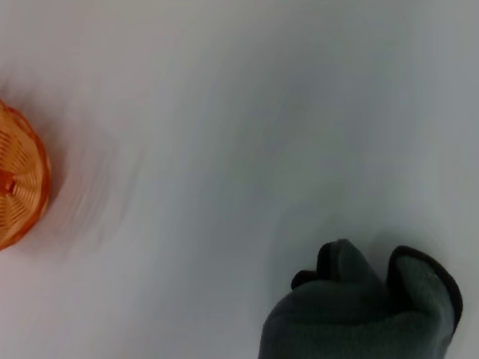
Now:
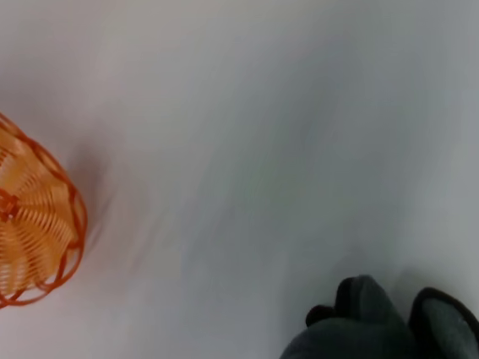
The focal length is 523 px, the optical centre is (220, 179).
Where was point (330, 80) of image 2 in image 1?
[302, 56]
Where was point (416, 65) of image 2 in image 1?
[383, 36]
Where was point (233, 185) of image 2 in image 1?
[215, 162]
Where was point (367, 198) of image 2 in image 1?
[342, 166]
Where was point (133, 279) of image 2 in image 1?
[125, 257]
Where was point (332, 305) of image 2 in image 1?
[314, 269]
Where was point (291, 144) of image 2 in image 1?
[267, 119]
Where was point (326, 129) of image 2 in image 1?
[300, 103]
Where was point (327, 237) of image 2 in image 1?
[306, 206]
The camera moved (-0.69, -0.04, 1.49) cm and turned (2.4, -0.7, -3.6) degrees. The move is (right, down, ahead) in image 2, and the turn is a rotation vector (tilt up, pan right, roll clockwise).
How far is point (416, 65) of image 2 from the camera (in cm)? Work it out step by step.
Match in image 1: (383, 36)
Lens distortion: small
Without the rotation = (383, 36) rotated by (-2.4, 0.7, 3.6) degrees = (396, 69)
Shift in x = 396 − 416 = -20 px
Pixels from centre = 396 − 220 = 176 px
Depth = (focal length × move right − pixels from centre × move ahead) ÷ shift = (523 × (-0.69) − 176 × 1.49) ÷ (-20) = (-360.87 − 262.24) ÷ (-20) = -623.11 ÷ (-20) = 31.2 cm
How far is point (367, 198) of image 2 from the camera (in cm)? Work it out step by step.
Match in image 1: (342, 166)
Lens distortion: small
Without the rotation = (342, 166) rotated by (-2.4, 0.7, 3.6) degrees = (349, 196)
Shift in x = 349 − 367 = -18 px
Pixels from centre = 349 − 220 = 129 px
Depth = (focal length × move right − pixels from centre × move ahead) ÷ shift = (523 × (-0.69) − 129 × 1.49) ÷ (-18) = (-360.87 − 192.21) ÷ (-18) = -553.08 ÷ (-18) = 30.7 cm
